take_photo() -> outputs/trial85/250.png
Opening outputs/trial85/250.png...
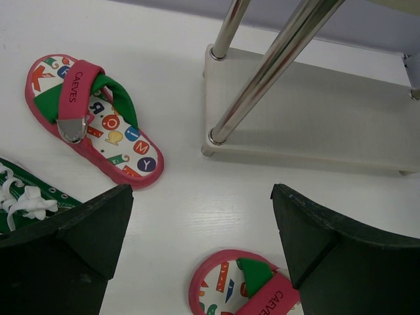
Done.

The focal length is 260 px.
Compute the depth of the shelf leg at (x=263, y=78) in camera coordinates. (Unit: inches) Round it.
10
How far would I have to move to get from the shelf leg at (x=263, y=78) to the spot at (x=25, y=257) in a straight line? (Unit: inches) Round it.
9
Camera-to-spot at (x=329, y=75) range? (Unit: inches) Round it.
20
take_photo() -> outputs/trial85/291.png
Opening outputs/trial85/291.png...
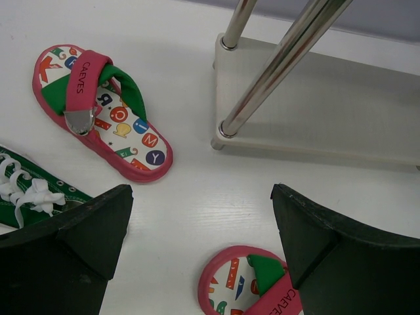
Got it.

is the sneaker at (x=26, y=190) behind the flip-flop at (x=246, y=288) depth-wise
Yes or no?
no
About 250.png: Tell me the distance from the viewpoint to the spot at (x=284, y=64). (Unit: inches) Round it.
9
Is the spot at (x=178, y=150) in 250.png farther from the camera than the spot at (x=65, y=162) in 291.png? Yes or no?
yes
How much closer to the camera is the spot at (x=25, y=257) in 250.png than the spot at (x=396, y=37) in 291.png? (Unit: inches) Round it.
23
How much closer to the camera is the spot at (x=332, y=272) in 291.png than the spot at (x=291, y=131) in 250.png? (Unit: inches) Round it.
14
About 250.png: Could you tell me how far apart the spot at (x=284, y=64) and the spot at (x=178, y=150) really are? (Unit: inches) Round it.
10
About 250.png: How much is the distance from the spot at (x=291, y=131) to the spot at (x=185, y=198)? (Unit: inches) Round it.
9
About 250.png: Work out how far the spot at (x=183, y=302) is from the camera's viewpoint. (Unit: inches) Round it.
15
